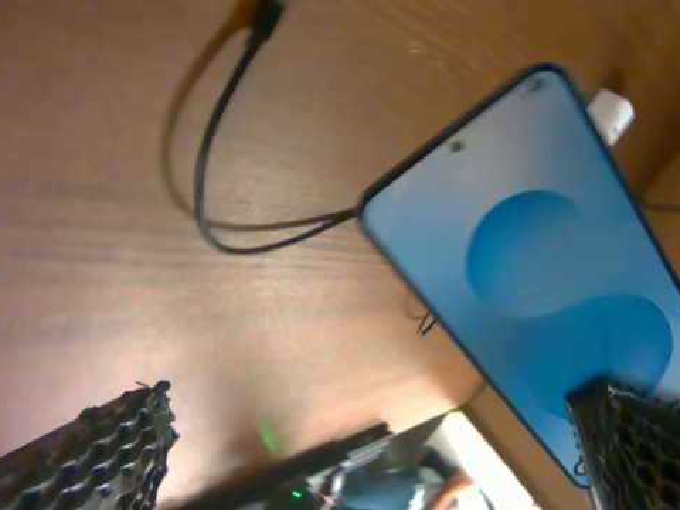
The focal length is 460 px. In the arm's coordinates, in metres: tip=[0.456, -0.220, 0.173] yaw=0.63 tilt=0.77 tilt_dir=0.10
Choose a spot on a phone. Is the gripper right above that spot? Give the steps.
Phone: at (503, 224)
Where the gripper would land: (113, 88)
Error right in the picture ≈ 0.069 m
Error up in the picture ≈ -0.006 m
Picture right, in the arm's axes = (cos(yaw), sin(yaw)) = (cos(0.63), sin(0.63)) = (0.808, 0.589)
Picture up, in the arm's axes = (-sin(yaw), cos(yaw)) = (-0.589, 0.808)
Move = error right × picture right + error up × picture up = 0.069 × (0.808, 0.589) + (-0.006) × (-0.589, 0.808) = (0.059, 0.036) m
Target = tip + move = (0.456, -0.220) + (0.059, 0.036) = (0.515, -0.184) m
Distance to move = √(0.059² + 0.036²) = 0.069 m
Lined up (within 0.02 m)? 0.069 ≥ 0.02, so no
